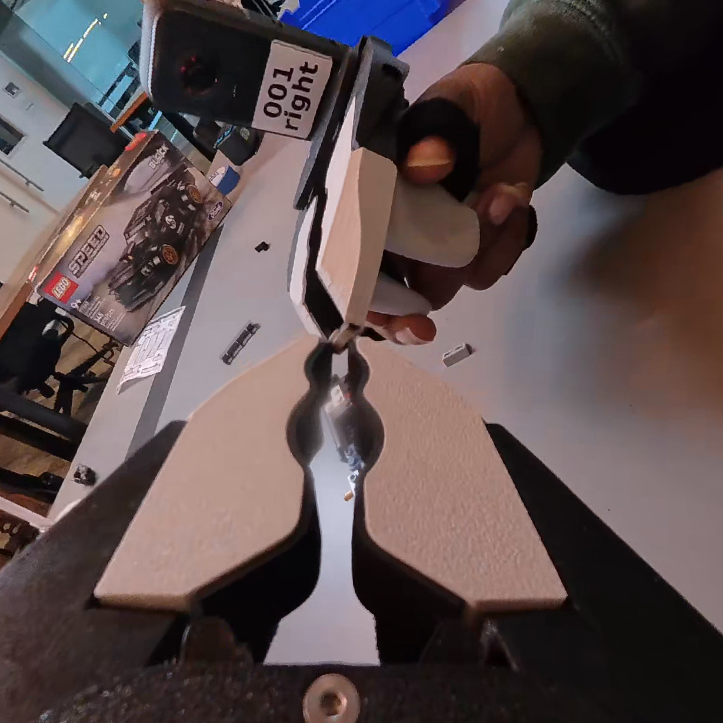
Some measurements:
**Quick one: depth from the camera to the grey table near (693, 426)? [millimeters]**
Somewhere near 193 millimeters.

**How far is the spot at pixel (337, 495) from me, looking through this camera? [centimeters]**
28.6 centimeters, roughly.

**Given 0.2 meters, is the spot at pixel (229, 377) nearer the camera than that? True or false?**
false

